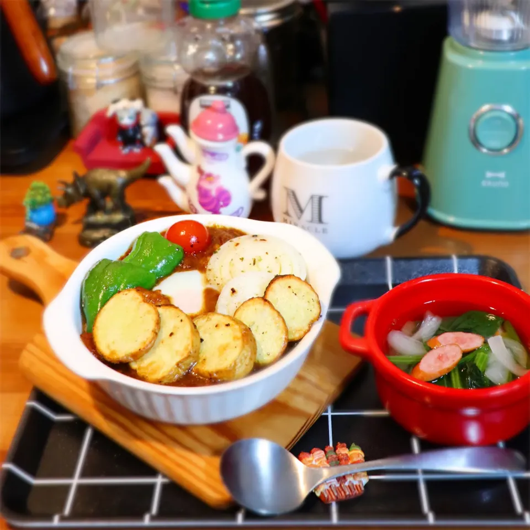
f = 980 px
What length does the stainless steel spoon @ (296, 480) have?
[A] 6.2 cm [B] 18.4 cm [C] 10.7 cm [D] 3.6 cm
[B]
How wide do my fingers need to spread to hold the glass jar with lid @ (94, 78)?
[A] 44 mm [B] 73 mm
[B]
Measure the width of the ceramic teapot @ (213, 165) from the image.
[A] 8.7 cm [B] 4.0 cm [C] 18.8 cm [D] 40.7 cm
[A]
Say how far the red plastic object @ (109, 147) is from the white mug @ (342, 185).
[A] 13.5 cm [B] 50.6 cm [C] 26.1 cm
[C]
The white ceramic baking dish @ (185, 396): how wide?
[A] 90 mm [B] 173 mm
[B]
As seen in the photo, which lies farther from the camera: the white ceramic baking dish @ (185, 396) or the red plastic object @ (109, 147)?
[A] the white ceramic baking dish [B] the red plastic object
[B]
